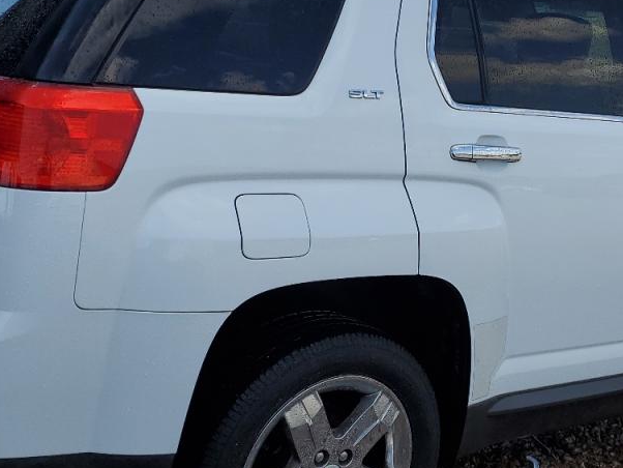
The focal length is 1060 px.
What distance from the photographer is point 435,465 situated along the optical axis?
3.06 metres

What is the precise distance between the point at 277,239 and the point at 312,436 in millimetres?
566

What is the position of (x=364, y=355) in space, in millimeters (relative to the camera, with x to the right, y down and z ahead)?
(141, 320, 2784)

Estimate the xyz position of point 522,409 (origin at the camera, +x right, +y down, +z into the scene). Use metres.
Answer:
(0.65, 0.54, 3.23)

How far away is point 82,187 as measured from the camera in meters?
2.38

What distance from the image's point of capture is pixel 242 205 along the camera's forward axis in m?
2.54

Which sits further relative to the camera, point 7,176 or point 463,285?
point 463,285

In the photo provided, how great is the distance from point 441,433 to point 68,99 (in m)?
1.56

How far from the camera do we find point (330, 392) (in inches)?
114

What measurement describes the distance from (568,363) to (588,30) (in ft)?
3.51

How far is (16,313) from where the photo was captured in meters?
2.38

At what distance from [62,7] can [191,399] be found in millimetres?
974

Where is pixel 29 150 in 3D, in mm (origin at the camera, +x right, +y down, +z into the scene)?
(-610, -181, 2363)

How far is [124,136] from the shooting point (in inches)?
95.1

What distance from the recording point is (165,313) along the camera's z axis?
2475mm

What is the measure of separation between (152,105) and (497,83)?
1.11 meters

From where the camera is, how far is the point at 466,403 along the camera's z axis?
123 inches

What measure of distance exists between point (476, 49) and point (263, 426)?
4.07 feet

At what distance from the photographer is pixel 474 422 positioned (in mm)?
3162

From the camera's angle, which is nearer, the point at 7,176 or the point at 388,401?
the point at 7,176
